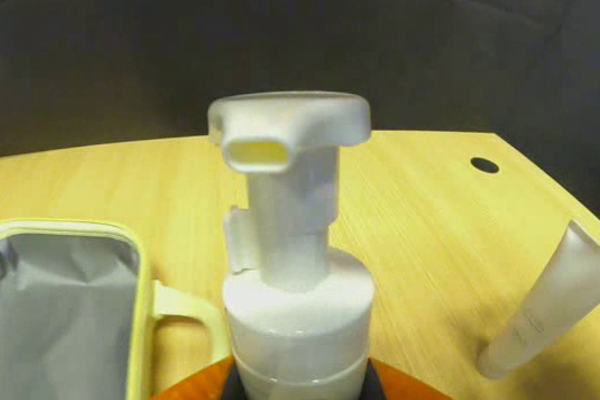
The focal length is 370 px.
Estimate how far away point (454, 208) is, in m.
0.506
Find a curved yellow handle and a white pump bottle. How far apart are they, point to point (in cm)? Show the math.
Curved yellow handle: pixel (175, 303), depth ≈ 28.2 cm
White pump bottle: pixel (298, 283), depth ≈ 10.3 cm
Offset across the image ≈ 11.9 cm
Depth offset = 28.2 - 10.3 = 17.9 cm
Total distance = √(offset across the image² + depth offset²) = √(11.9² + 17.9²) = 21.5 cm
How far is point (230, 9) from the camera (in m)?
0.403
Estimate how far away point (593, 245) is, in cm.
16.9
